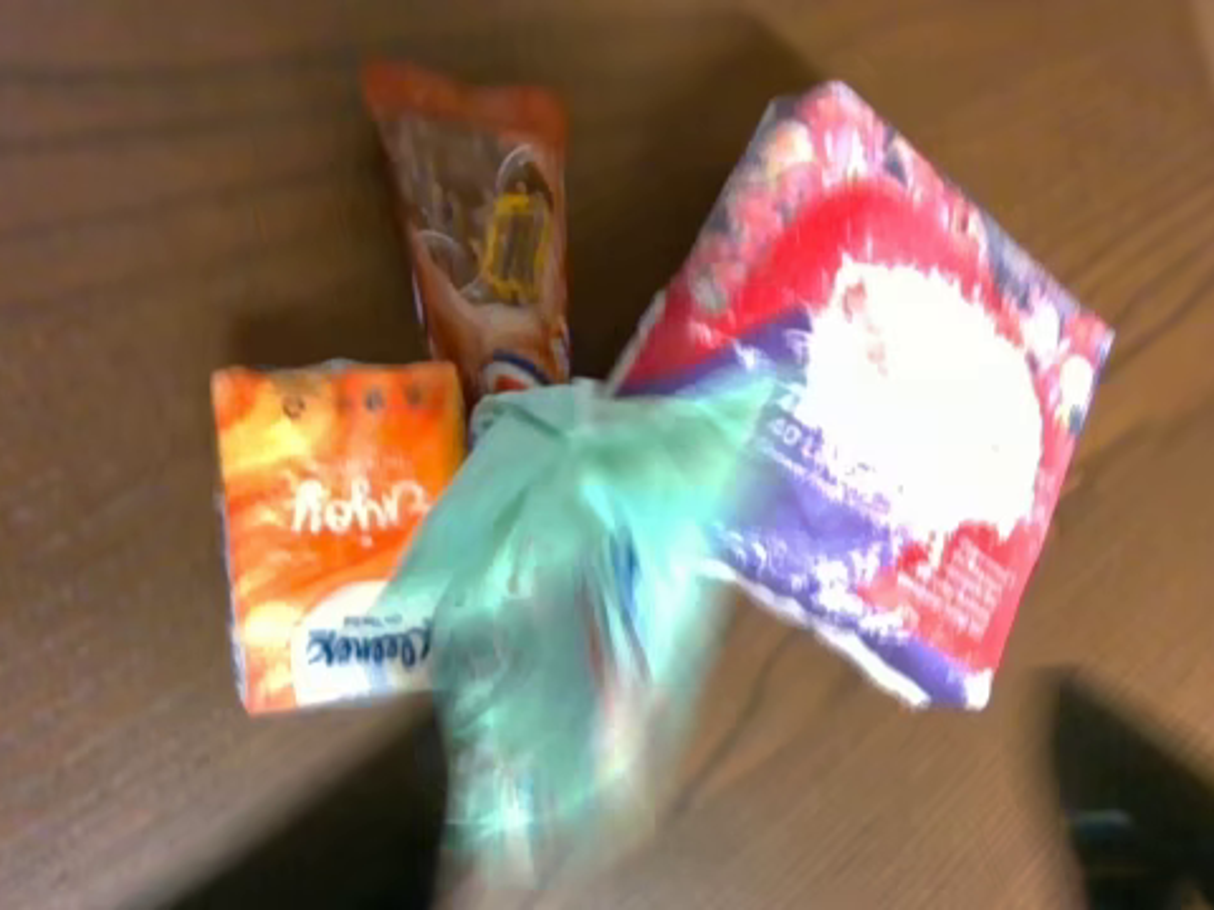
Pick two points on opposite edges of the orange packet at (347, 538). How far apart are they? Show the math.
Actual span ≈ 7.4 cm
Edge pixels: (333, 364), (361, 696)
Span in the image = √((361 - 333)² + (696 - 364)²) = 333 px
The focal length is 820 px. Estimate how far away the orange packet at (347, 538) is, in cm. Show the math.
Depth = focal length × actual span / span in the image = 820 × 7.4 / 333 = 18.2 cm
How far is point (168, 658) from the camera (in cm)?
19.0
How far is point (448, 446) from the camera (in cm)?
18.6
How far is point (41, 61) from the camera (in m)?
0.181
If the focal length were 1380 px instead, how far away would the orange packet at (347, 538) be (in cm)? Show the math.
Depth = focal length × actual span / span in the image = 1380 × 7.4 / 333 = 30.7 cm
